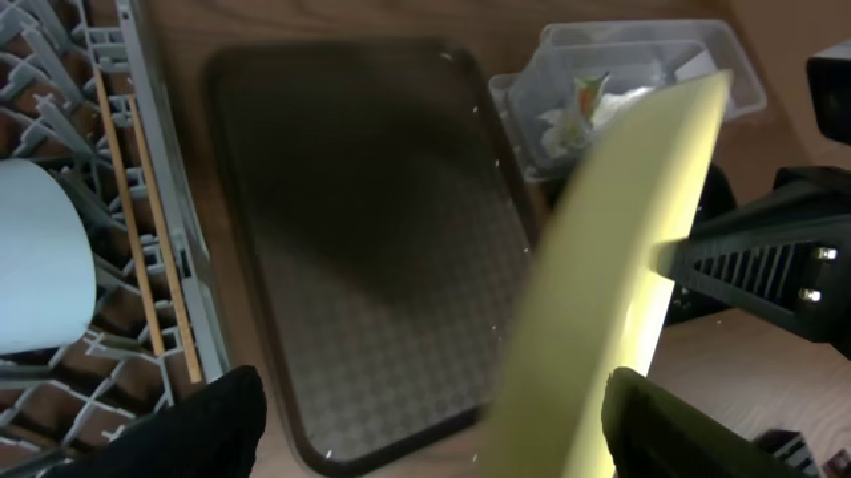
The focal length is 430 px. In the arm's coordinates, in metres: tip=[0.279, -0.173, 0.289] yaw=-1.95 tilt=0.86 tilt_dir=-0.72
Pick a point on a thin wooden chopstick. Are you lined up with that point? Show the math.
Thin wooden chopstick: at (99, 79)
Spot straight below the gripper: (296, 388)
Error right in the picture ≈ -0.183 m
Error up in the picture ≈ 0.236 m
Picture right, in the arm's axes = (cos(yaw), sin(yaw)) = (cos(-1.95), sin(-1.95)) = (-0.370, -0.929)
Picture up, in the arm's axes = (-sin(yaw), cos(yaw)) = (0.929, -0.370)
Move = error right × picture right + error up × picture up = -0.183 × (-0.370, -0.929) + 0.236 × (0.929, -0.370) = (0.287, 0.083) m
Goal = tip + move = (0.279, -0.173) + (0.287, 0.083) = (0.566, -0.090) m
Length of the move = √(0.287² + 0.083²) = 0.299 m
Lined up (within 0.02 m)? 0.299 ≥ 0.02, so no
